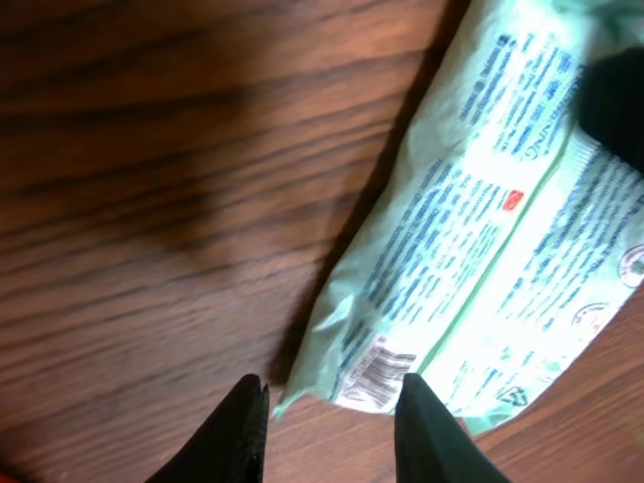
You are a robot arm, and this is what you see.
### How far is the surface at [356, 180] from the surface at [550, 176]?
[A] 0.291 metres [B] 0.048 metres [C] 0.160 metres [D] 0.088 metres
[B] 0.048 metres

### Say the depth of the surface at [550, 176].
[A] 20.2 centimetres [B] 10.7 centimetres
[B] 10.7 centimetres

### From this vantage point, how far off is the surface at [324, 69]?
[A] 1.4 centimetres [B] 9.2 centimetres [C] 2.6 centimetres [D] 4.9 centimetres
[B] 9.2 centimetres

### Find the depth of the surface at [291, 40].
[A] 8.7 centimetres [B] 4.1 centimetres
[A] 8.7 centimetres

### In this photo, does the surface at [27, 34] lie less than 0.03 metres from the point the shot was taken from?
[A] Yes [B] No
[B] No

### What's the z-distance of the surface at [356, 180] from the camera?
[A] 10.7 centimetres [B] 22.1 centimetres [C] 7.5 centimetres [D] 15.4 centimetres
[A] 10.7 centimetres

